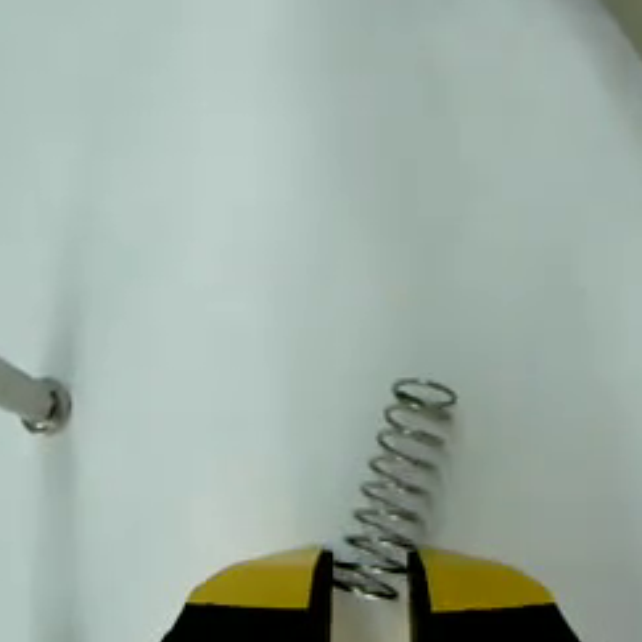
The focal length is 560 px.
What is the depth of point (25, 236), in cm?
16.5
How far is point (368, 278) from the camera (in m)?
0.154
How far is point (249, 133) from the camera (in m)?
0.178
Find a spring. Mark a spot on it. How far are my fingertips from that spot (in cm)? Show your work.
Where the fingertips would meet: at (373, 574), depth: about 11.6 cm
Spring: at (394, 513), depth: about 12.7 cm
Ahead = object depth - fingertip depth = 12.7 - 11.6 = 1.1 cm
Right of the fingertips: about 0.5 cm
Down from the fingertips: about -1.1 cm
Straight-line distance = sqrt(ahead^2 + right^2 + down^2) = sqrt(1.1^2 + 0.5^2 + (-1.1)^2) = 1.6 cm
